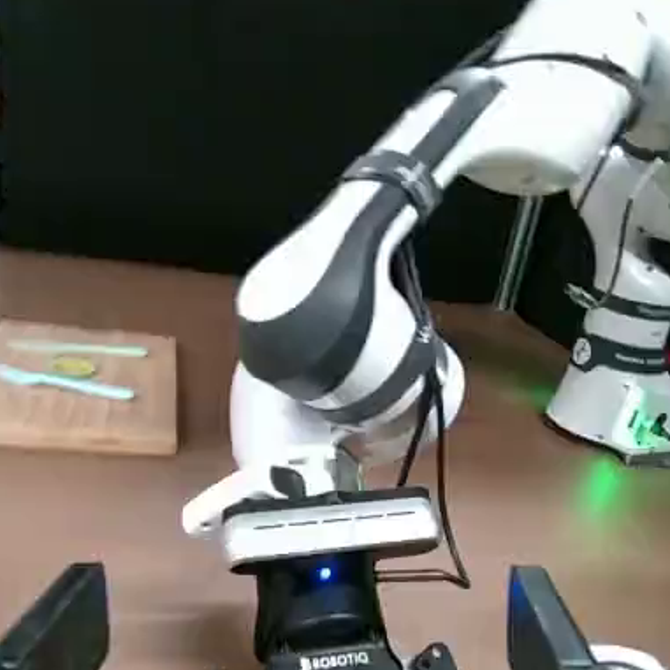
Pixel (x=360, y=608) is 106 mm above the tabletop.
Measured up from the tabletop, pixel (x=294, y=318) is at 249 mm.
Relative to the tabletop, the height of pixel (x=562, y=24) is 450 mm.
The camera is 365 mm above the tabletop.
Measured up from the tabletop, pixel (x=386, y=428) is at 173 mm.
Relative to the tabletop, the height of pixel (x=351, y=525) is 156 mm.
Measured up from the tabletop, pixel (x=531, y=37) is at 437 mm.
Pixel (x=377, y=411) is 191 mm above the tabletop.
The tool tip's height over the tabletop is 265 mm.
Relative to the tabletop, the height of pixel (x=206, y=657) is 0 mm.
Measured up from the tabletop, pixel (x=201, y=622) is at 0 mm.
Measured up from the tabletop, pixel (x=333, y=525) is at 156 mm.
